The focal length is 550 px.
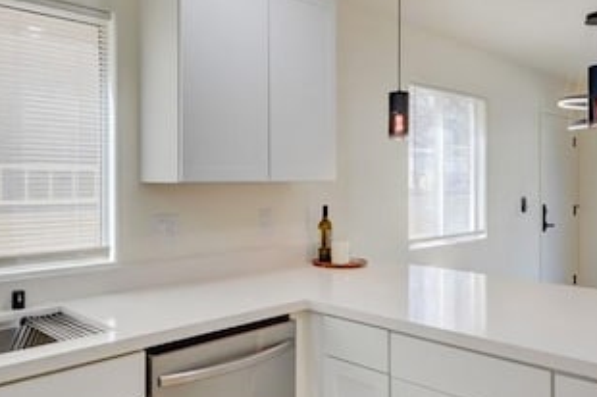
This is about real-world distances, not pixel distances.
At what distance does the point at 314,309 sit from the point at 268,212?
0.84 m

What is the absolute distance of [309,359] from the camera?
220cm

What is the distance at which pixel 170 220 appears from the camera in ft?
8.06

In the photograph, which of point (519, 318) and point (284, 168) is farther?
point (284, 168)

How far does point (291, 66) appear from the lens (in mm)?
2507

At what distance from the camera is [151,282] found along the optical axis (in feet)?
7.83

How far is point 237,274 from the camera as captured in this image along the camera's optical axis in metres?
2.70

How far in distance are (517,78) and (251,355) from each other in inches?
159

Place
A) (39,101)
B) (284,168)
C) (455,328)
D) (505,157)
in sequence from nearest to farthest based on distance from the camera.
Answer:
(455,328), (39,101), (284,168), (505,157)

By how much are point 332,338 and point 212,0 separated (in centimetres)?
140

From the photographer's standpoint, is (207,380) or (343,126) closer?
(207,380)

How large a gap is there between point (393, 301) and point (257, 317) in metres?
0.52

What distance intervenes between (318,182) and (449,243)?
169 cm

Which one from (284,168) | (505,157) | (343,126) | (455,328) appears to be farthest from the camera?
(505,157)

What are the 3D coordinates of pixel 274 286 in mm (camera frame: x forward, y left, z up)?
(2444, 108, -374)

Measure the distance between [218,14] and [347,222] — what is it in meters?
1.58

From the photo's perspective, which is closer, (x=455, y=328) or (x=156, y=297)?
(x=455, y=328)

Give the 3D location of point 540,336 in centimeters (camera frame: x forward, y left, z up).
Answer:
(166, -70, -39)

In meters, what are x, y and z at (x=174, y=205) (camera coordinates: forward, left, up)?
(2.47, 0.56, -0.02)

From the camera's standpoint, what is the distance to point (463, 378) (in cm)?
174

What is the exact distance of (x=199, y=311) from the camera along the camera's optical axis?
1975mm

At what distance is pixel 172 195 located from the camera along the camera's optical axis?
246 cm

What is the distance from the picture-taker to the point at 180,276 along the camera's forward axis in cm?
248
